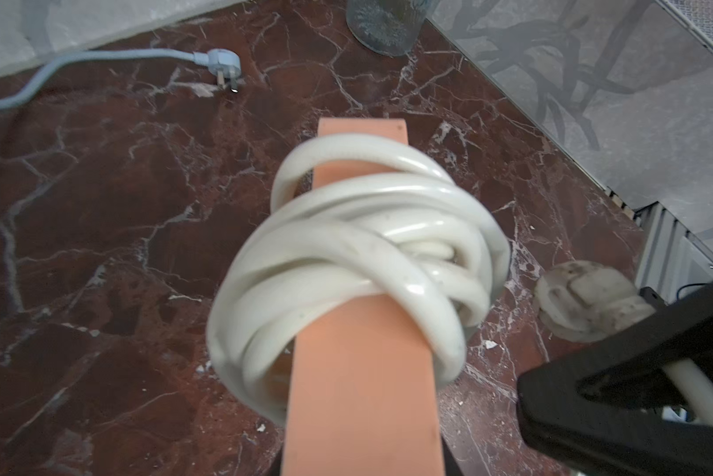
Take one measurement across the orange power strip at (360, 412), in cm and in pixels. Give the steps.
Real size ≈ 2.9 cm
Edge pixels: (288, 412), (437, 412)
Size in pixels = 437 - 288 = 149 px
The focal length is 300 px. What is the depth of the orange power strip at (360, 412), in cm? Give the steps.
Distance = focal length · real size / size in pixels = 300 · 2.9 / 149 = 5.8 cm
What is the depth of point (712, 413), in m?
0.082
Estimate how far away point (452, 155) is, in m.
0.457
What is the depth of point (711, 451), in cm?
6.3
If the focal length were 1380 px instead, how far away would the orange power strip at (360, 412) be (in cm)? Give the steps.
Distance = focal length · real size / size in pixels = 1380 · 2.9 / 149 = 26.9 cm
